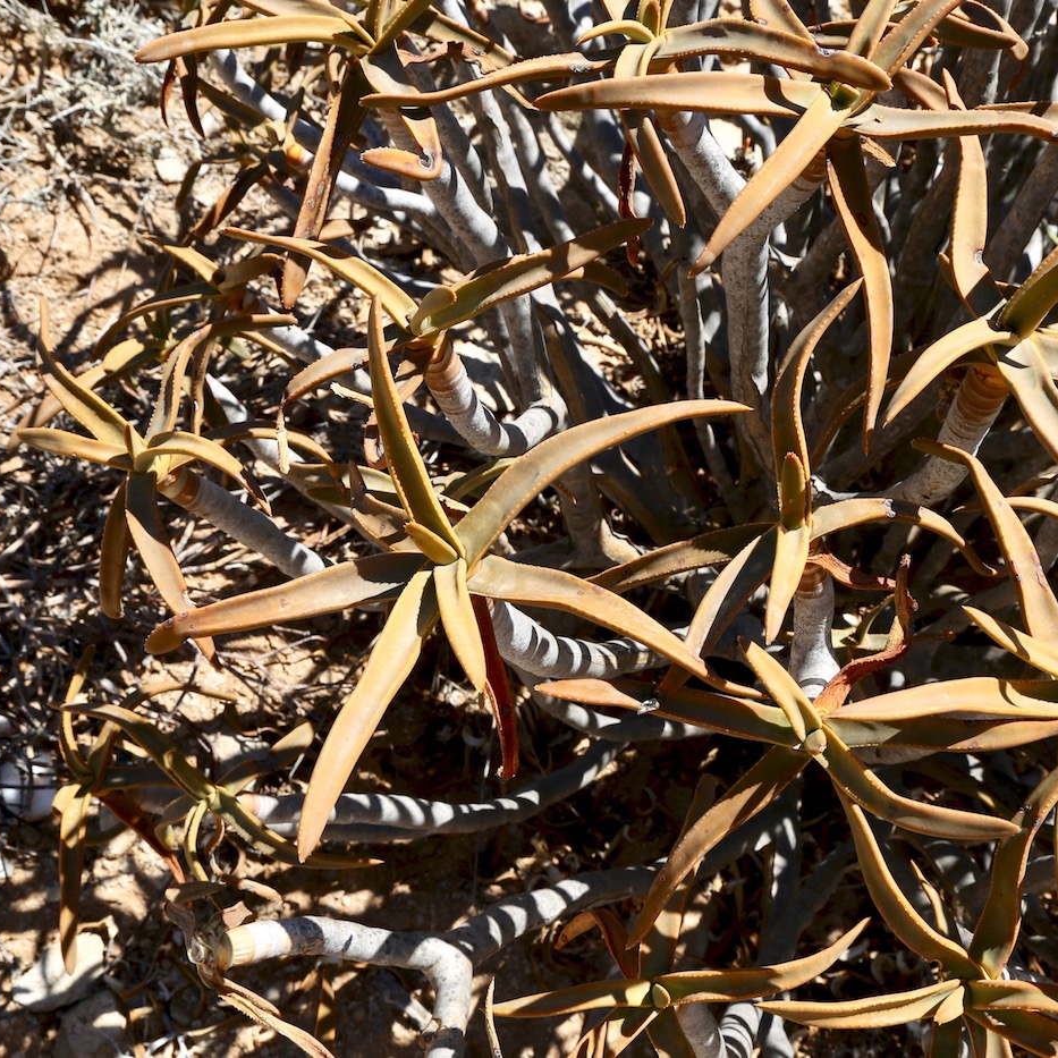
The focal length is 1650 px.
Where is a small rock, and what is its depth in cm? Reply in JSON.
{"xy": [58, 979], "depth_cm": 111.9}
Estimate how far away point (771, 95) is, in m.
0.74
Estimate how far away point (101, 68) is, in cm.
138.8
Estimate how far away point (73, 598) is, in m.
1.21
